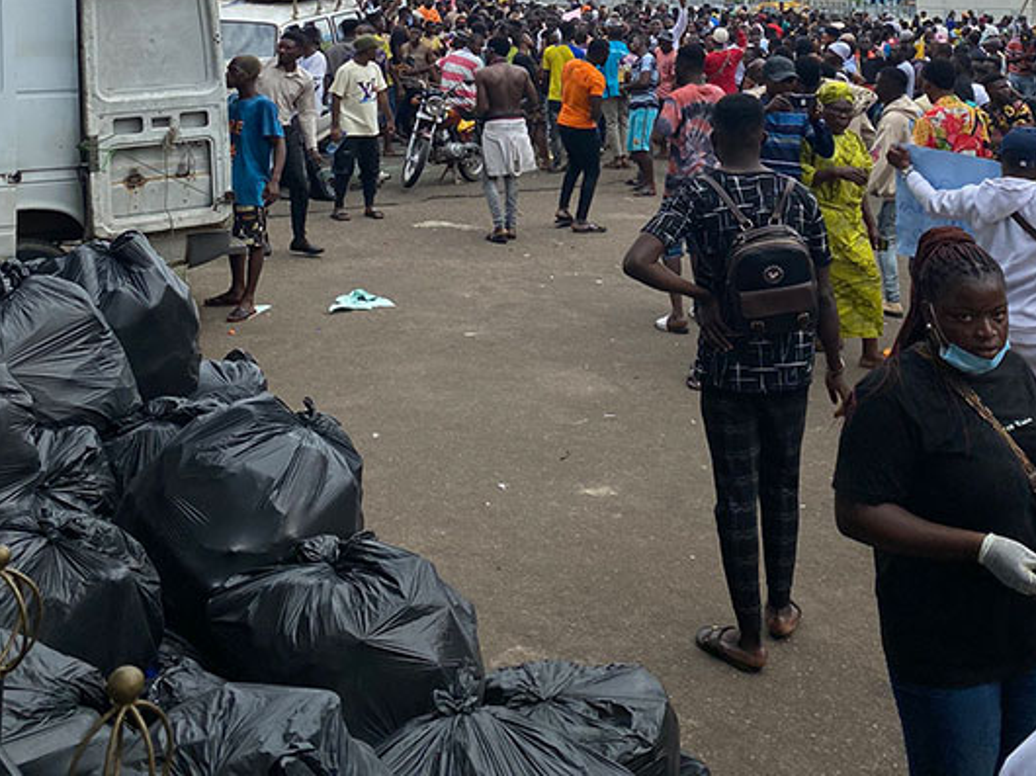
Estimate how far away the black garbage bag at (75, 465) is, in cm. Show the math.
Endpoints: (82, 425), (82, 512)
Actual span: about 23.2 cm
Span in the image = 512 - 425 = 87 px
Focal length: about 1330 px
Depth = focal length * actual span / span in the image = 1330 * 23.2 / 87 = 354.7 cm
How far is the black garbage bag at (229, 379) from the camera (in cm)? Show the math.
Endpoints: (190, 395), (264, 374)
Actual span: about 27.2 cm
Span in the image = sqrt((264 - 190)^2 + (395 - 374)^2) = 77 px
Depth = focal length * actual span / span in the image = 1330 * 27.2 / 77 = 469.8 cm
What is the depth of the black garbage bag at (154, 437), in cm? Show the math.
Endpoints: (116, 493), (221, 401)
Actual span: about 40.5 cm
Span in the image = sqrt((221 - 116)^2 + (493 - 401)^2) = 140 px
Depth = focal length * actual span / span in the image = 1330 * 40.5 / 140 = 384.8 cm
